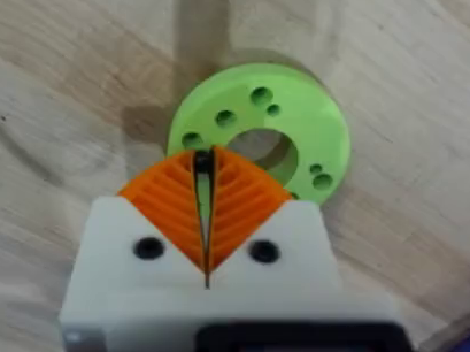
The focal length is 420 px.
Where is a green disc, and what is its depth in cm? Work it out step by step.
Location: (261, 96)
Edges: (187, 97), (349, 151)
Apparent size = √((349 - 187)² + (151 - 97)²) = 171 px
Physical size ≈ 8.6 cm
Distance from the camera = focal length × physical size / apparent size = 420 × 8.6 / 171 = 21.1 cm
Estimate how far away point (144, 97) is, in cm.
20.8
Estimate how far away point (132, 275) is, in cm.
13.0
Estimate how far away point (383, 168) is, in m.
0.232
